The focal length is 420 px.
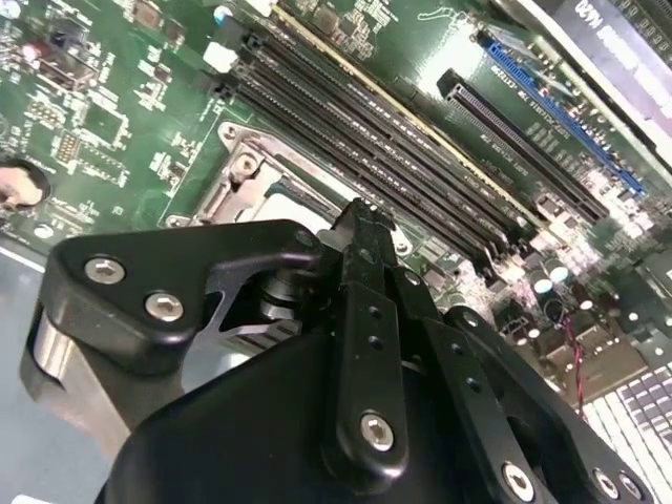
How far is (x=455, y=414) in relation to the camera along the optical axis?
74 millimetres

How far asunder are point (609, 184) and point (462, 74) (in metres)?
0.082

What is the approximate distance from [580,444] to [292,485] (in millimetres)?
61

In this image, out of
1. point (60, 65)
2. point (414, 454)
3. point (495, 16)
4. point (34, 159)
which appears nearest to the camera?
point (414, 454)

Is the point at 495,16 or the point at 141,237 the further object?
the point at 495,16

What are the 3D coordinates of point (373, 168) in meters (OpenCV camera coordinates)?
(0.017, -0.035, 0.177)

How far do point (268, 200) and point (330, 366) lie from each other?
4.50 inches

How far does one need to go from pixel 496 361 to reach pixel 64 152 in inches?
7.51

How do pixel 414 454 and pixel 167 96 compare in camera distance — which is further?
pixel 167 96

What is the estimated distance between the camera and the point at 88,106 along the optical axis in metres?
0.169

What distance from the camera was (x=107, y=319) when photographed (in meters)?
0.065

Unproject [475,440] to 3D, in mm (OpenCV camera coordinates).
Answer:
(23, 31, 68)

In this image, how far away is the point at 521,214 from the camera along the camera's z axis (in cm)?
18.2

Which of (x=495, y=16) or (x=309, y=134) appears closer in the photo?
(x=495, y=16)

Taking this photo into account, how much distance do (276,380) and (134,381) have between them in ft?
0.076

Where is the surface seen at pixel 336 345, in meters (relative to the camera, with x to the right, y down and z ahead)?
(0.000, 0.019, 0.082)

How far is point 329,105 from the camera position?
0.160 meters

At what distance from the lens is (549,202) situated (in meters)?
0.180

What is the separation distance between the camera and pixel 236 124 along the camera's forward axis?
16.9 centimetres

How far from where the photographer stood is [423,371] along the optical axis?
90mm

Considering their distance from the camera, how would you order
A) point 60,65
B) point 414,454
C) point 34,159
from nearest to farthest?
point 414,454 → point 60,65 → point 34,159

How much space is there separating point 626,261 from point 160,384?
0.704 ft

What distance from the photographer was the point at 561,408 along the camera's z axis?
93mm
